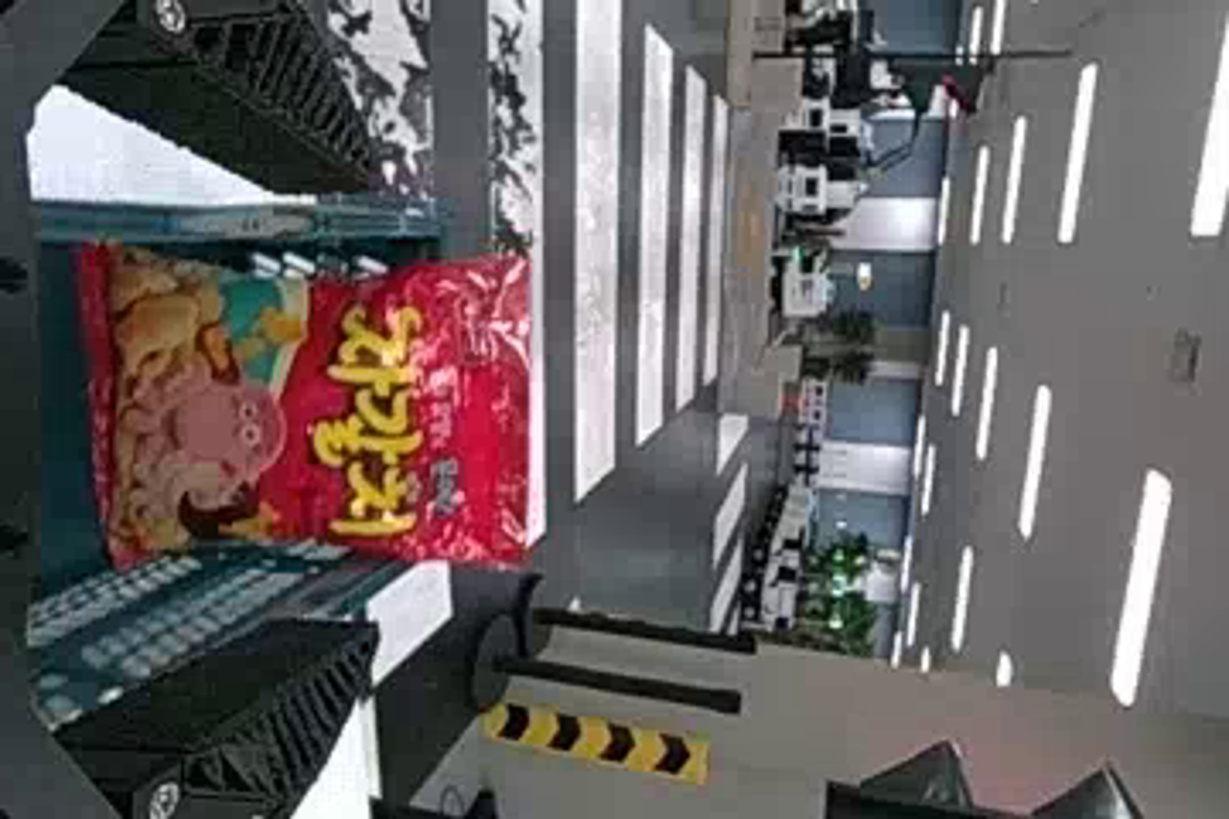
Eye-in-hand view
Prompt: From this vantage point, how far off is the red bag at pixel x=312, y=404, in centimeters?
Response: It's about 37.8 cm away.

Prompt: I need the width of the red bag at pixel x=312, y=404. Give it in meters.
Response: I'd put it at 0.140 m.

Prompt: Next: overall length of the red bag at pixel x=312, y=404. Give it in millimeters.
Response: I make the red bag at pixel x=312, y=404 about 224 mm.

